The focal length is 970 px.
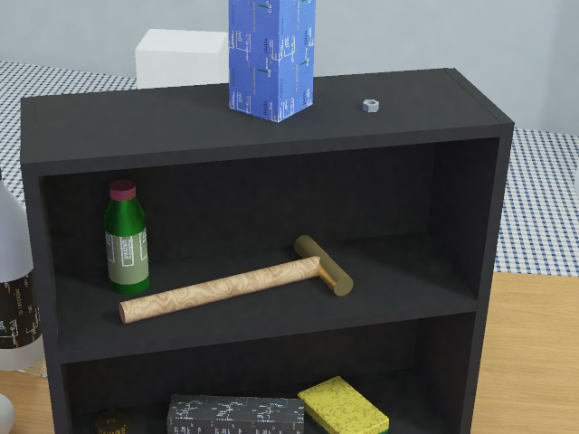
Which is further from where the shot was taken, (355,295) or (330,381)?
(330,381)

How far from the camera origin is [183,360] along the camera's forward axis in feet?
4.356

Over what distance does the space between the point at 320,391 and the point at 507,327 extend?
37.7 cm

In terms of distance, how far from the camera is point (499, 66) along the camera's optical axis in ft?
13.302

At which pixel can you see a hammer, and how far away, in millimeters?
(243, 284), 1159 millimeters

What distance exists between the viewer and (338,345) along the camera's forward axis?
138.0 cm

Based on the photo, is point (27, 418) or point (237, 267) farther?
point (27, 418)

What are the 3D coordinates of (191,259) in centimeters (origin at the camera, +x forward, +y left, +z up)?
(124.5, 12.6, -5.4)

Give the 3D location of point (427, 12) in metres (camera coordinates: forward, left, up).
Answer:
(4.036, -0.575, 0.855)

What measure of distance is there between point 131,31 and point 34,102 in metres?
3.495

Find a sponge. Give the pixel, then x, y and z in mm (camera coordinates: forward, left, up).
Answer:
[342, 410], at (1310, -72, -261)

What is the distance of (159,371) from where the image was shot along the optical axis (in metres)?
1.327

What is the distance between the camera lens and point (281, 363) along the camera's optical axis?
1371mm

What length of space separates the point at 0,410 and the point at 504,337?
767mm

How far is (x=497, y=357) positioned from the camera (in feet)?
4.867

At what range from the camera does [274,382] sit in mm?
1385

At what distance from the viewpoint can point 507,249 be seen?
3.262m

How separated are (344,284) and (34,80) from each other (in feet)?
12.048

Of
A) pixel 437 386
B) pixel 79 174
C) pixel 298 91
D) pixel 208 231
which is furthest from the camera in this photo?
pixel 437 386
